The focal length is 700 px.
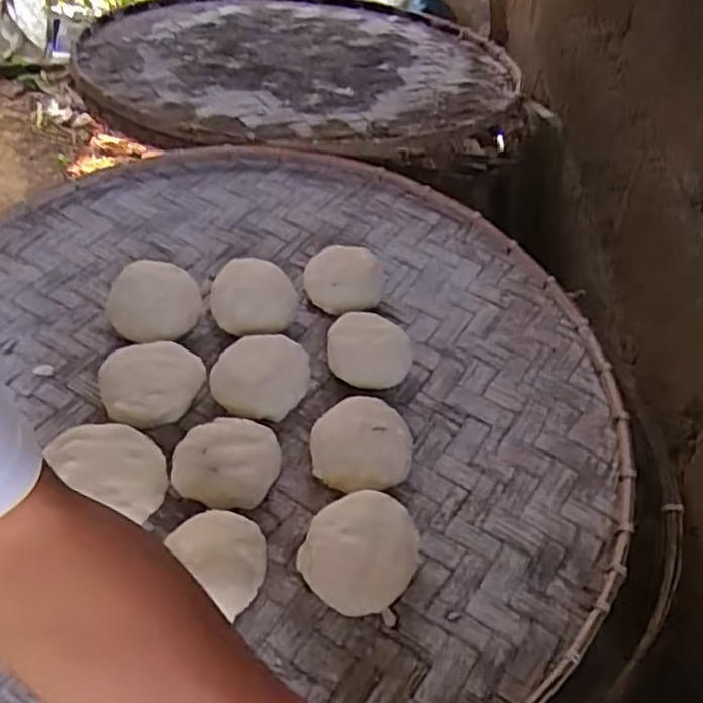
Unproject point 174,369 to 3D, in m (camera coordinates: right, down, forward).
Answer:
(-0.160, 0.016, 0.633)

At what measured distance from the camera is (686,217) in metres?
0.677

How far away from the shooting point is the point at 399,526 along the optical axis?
1.822ft

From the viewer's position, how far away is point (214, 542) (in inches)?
20.29

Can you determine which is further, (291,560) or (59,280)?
(59,280)

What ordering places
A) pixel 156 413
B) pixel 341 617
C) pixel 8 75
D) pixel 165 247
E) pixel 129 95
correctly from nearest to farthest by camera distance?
pixel 341 617 < pixel 156 413 < pixel 165 247 < pixel 129 95 < pixel 8 75

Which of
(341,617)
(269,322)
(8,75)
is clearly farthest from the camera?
(8,75)

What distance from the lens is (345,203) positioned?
843mm

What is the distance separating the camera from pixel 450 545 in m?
0.599

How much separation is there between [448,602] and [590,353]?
320 mm

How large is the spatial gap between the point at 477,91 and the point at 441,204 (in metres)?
0.314

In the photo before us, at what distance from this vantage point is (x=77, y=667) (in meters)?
0.324

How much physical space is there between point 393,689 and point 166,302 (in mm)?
394

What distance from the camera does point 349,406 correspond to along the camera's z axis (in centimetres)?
63.3

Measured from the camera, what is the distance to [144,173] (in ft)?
2.721

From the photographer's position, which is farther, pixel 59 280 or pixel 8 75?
pixel 8 75

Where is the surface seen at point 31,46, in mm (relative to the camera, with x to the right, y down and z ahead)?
(-878, -837, 1932)

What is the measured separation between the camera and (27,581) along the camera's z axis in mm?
324

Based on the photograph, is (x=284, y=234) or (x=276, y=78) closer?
(x=284, y=234)

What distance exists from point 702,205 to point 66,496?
1.938 ft

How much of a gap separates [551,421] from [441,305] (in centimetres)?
17.5

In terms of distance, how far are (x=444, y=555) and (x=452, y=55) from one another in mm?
844

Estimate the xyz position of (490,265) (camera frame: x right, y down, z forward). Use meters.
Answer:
(0.160, -0.100, 0.812)
